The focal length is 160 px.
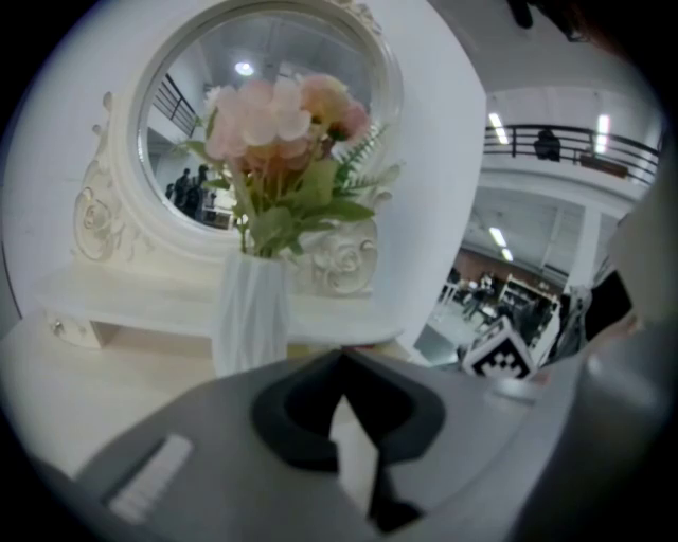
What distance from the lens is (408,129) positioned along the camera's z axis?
0.31 m

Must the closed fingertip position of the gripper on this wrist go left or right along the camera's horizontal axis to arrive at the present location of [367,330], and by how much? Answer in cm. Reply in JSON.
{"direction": "right", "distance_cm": 4.0}

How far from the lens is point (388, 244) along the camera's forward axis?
41.4 centimetres

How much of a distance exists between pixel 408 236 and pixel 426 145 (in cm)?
27.3

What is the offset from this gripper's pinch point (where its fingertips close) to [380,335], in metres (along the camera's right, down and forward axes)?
(0.065, 0.063, 0.162)

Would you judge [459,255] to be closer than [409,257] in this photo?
No

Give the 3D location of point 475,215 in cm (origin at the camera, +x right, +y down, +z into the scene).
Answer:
(306.3, -126.2, 289.2)

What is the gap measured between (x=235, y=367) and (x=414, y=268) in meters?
0.53

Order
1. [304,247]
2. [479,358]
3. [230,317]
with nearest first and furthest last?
1. [230,317]
2. [479,358]
3. [304,247]

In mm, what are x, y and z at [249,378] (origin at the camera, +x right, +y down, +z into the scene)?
(-43, 52, 61)

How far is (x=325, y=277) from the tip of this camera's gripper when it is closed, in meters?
0.22

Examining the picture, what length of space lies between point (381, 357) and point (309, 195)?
108 millimetres

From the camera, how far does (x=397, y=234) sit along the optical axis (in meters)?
0.42

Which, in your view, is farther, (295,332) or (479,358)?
(295,332)

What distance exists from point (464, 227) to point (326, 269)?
651 millimetres

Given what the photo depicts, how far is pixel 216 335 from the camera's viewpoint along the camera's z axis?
0.323 ft

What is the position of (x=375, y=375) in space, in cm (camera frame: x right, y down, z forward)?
(1.8, 5.3, 7.1)

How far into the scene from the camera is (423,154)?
1.166ft

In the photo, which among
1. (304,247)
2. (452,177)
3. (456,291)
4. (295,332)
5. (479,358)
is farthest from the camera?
(456,291)

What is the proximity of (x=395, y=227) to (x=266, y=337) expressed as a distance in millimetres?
396

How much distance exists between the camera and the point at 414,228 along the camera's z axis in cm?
43.8

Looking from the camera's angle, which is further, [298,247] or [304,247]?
[304,247]

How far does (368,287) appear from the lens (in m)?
0.40

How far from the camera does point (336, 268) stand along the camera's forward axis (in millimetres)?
312

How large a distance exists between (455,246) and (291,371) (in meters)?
0.74

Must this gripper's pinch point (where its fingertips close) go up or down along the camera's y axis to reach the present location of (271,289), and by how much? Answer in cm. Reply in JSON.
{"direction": "up", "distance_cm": 4.0}

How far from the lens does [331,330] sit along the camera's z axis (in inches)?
9.65
